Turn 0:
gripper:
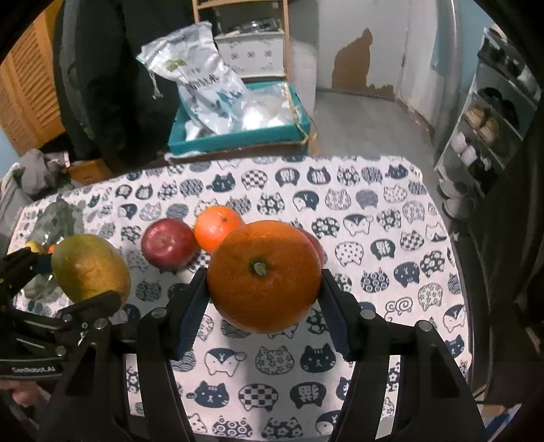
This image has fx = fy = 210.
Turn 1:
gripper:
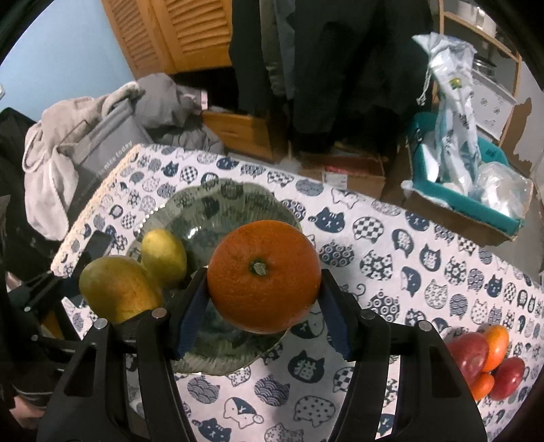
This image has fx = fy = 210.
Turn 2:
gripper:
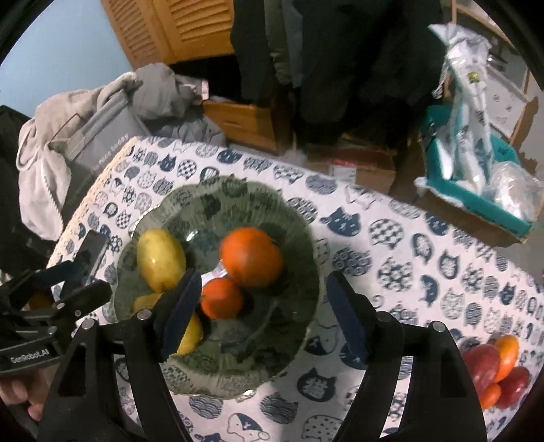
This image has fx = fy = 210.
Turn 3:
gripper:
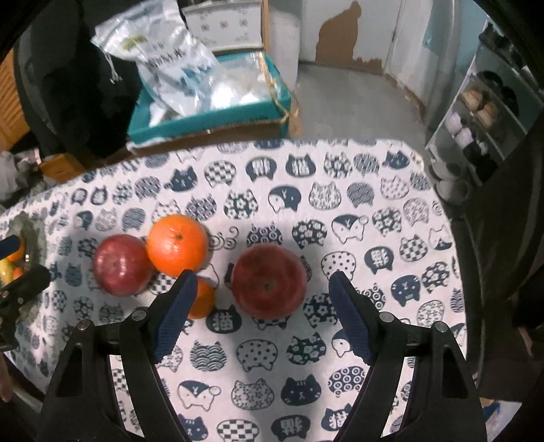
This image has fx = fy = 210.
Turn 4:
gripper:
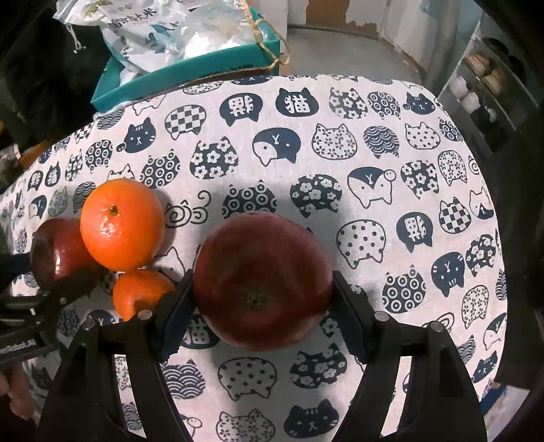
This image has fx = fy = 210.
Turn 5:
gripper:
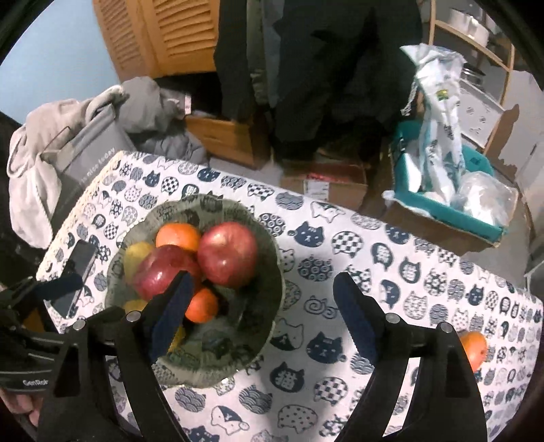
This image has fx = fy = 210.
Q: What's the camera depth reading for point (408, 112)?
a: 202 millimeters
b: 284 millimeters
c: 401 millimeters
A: b
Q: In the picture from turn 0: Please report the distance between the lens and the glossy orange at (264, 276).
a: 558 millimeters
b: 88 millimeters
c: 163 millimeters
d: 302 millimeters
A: b
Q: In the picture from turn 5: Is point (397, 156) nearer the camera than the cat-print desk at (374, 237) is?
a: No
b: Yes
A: a
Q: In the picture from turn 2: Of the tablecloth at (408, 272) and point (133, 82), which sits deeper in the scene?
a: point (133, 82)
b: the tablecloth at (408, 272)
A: a
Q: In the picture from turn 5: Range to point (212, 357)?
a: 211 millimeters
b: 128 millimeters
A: a
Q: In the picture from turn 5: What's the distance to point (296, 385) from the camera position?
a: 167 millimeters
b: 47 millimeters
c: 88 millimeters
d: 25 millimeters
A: a
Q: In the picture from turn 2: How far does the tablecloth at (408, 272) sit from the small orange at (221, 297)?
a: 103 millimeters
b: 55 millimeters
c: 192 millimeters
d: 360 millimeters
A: c
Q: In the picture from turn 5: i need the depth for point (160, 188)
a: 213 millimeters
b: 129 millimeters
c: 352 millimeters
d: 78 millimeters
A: c
